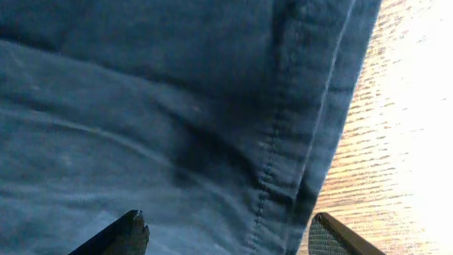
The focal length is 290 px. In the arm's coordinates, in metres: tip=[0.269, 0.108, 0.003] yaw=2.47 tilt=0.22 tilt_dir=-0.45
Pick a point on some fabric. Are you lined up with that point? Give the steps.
Fabric: pixel (152, 80)
Going straight down, the gripper lands at: (230, 212)
Gap right in the picture ≈ -0.025 m
Gap up in the picture ≈ 0.045 m
Picture right, in the arm's axes = (cos(yaw), sin(yaw)) = (cos(2.47), sin(2.47)) = (-0.783, 0.622)
Picture up, in the arm's axes = (-sin(yaw), cos(yaw)) = (-0.622, -0.783)
Move = gap right × picture right + gap up × picture up = -0.025 × (-0.783, 0.622) + 0.045 × (-0.622, -0.783) = (-0.008, -0.051) m
Goal = tip + move = (0.269, 0.108) + (-0.008, -0.051) = (0.261, 0.057) m
Length of the move = √((-0.008)² + (-0.051)²) = 0.052 m
Lined up (within 0.02 m)? 0.052 ≥ 0.02, so no
